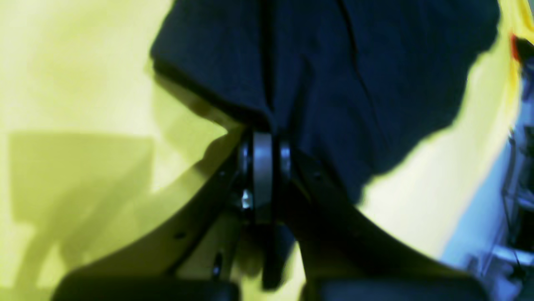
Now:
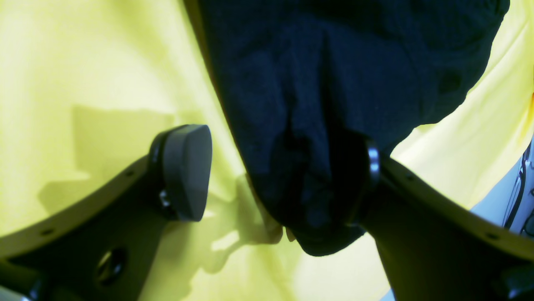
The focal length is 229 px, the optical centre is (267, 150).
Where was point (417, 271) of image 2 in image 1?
on the gripper
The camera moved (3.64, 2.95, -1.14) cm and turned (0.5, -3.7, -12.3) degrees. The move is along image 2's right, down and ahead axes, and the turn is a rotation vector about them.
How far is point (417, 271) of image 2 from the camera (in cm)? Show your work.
In image 1: it moves with the camera, so can't triangulate
Depth ≈ 6.5 cm
